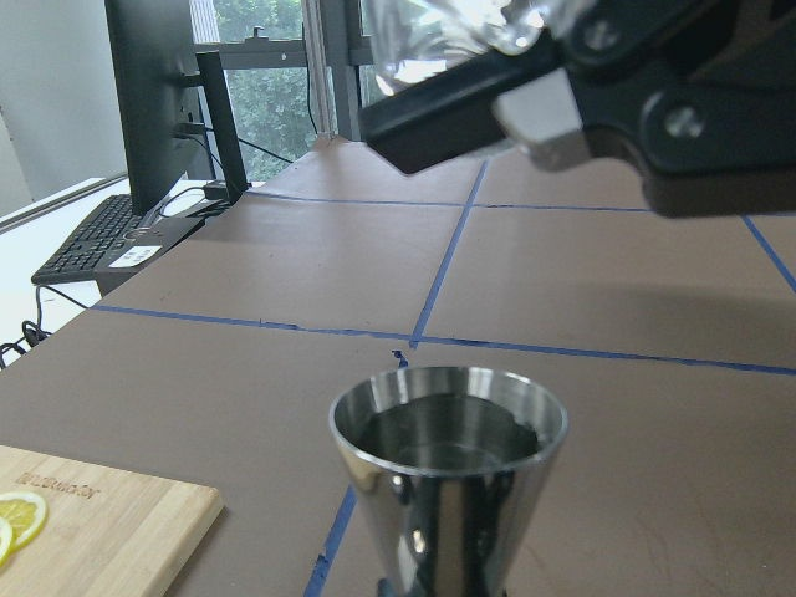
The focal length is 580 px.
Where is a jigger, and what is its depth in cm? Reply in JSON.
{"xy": [449, 448], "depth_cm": 14.9}
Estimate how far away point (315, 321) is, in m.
0.636
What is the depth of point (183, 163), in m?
1.065
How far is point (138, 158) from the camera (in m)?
0.848
